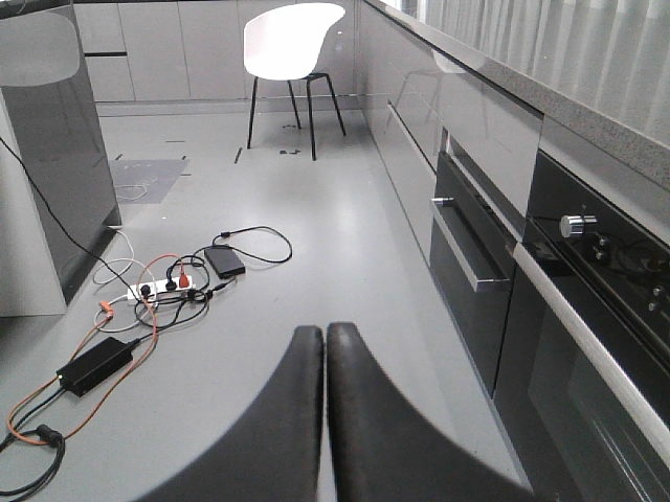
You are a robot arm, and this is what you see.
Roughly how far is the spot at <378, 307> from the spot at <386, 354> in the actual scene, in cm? 21.9 cm
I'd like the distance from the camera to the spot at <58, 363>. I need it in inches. 58.3 in
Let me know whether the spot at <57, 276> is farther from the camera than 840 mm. yep
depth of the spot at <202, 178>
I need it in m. 2.707 m
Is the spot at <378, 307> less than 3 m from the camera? yep
